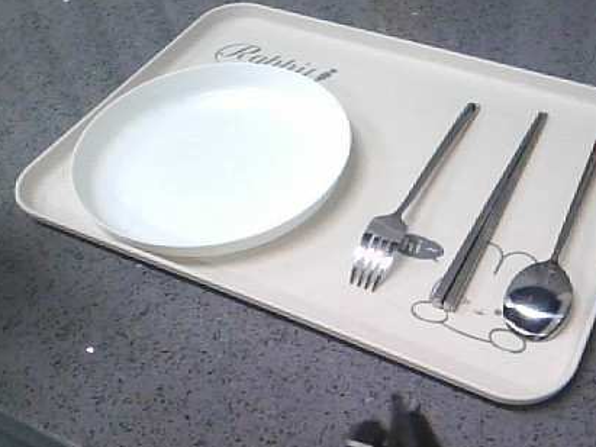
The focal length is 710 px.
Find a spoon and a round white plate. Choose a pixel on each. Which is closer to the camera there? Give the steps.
Spoon: at (538, 295), depth ≈ 39.6 cm
Round white plate: at (213, 157), depth ≈ 49.3 cm
Compare the depths: 39.6 < 49.3
Closer: spoon
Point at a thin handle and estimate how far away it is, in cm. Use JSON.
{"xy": [470, 109], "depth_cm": 51.5}
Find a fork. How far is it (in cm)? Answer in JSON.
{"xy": [374, 254], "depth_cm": 42.6}
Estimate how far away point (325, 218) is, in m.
0.454
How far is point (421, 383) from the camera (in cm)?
37.8
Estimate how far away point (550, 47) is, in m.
0.569
